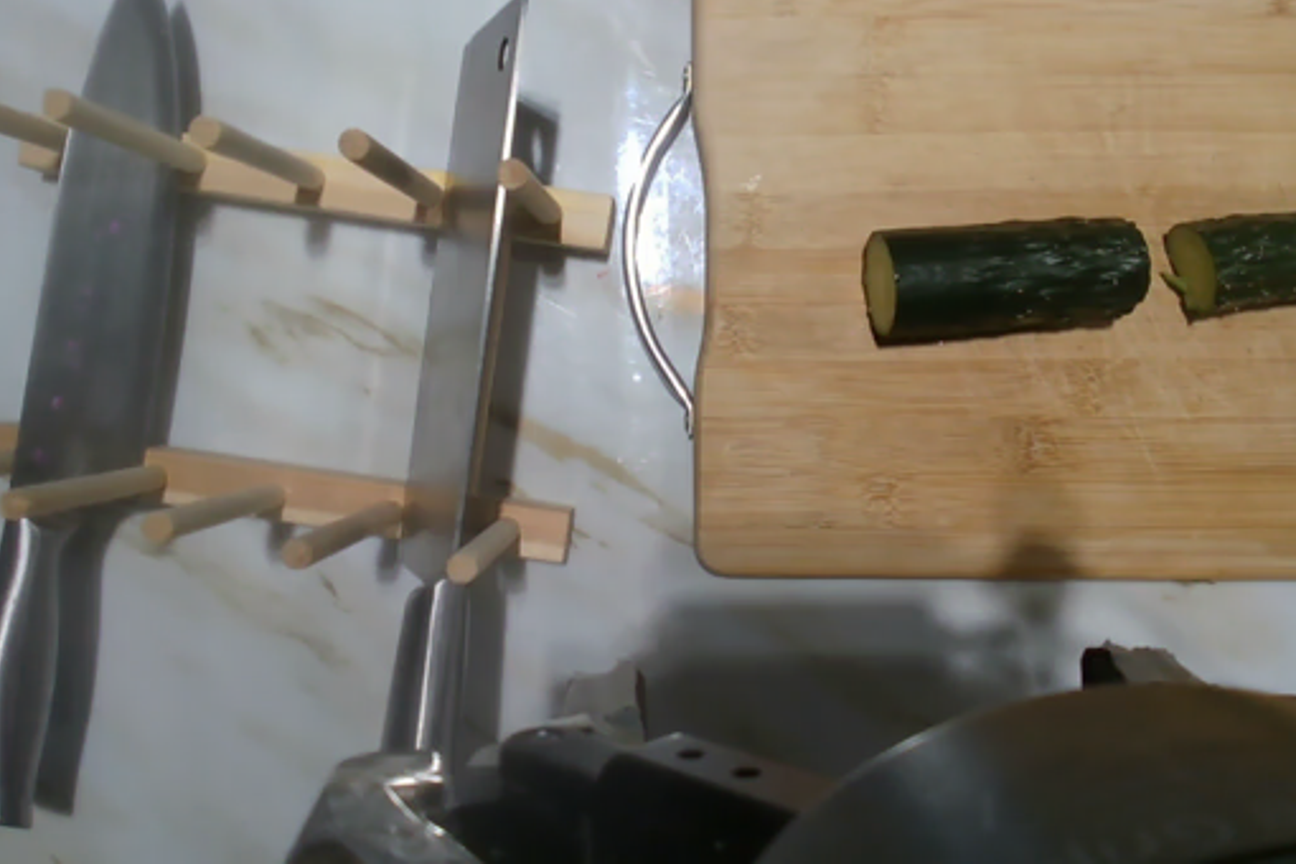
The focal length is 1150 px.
Can you estimate how wide the cucumber @ (961, 280) actually is? I need it in inches. Number only.
1.4
How long is the cucumber @ (961, 280)? I need it in inches. Number only.
3.5
